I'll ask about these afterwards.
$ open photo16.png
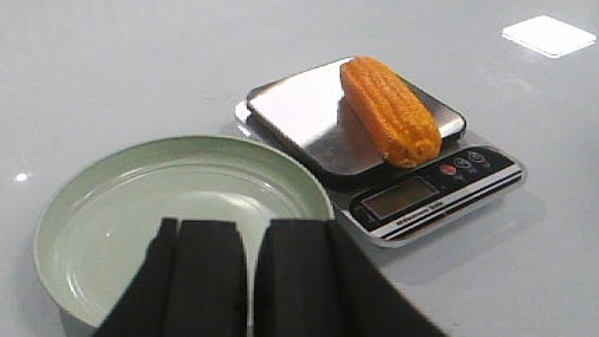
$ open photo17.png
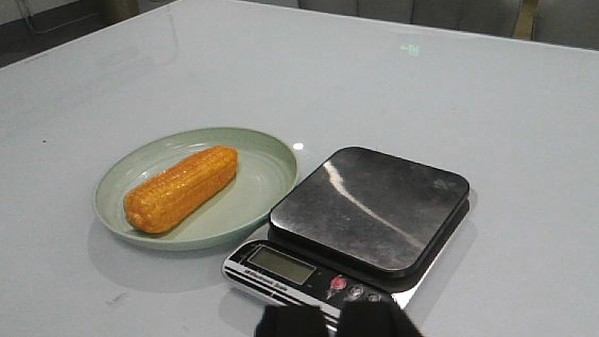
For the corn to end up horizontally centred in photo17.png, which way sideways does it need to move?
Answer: right
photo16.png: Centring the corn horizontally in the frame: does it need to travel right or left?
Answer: left
